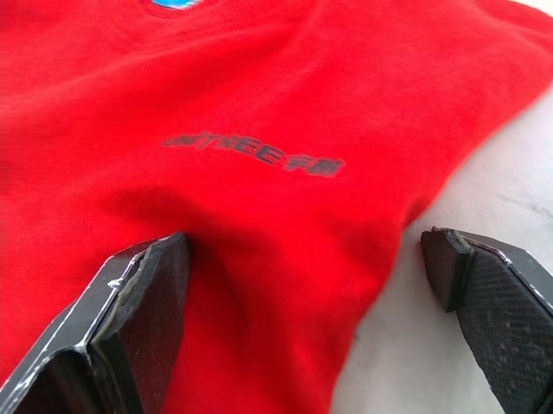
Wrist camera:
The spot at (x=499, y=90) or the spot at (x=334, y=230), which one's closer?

It looks like the spot at (x=334, y=230) is nearer.

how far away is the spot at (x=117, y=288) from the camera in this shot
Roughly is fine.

About 7cm from the camera.

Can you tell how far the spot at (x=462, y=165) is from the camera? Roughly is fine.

11cm, roughly.

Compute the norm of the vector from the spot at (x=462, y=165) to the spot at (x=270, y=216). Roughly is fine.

About 7cm apart.

